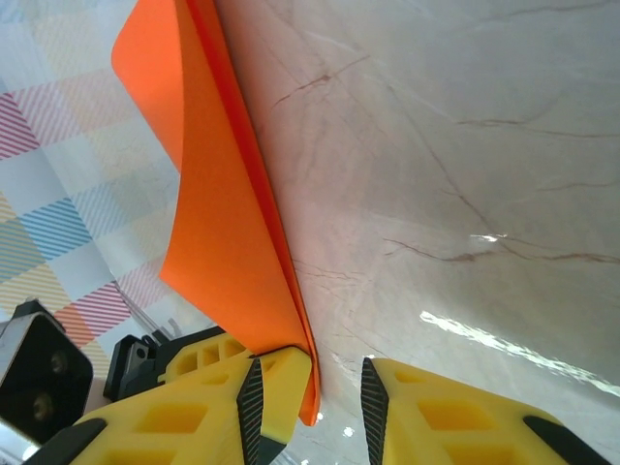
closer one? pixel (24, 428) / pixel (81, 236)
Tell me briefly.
Pixel (24, 428) is closer.

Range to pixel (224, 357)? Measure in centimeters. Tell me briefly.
17.2 centimeters from the camera.

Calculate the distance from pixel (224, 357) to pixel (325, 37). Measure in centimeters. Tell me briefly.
Best guess: 13.9 centimeters.

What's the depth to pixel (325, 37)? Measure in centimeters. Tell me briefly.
About 8.6 centimeters from the camera.

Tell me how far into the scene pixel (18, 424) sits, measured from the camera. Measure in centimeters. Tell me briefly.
It's about 12.7 centimeters away.

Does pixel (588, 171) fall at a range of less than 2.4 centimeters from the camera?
No.

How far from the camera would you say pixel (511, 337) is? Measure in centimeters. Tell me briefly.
8.8 centimeters from the camera.

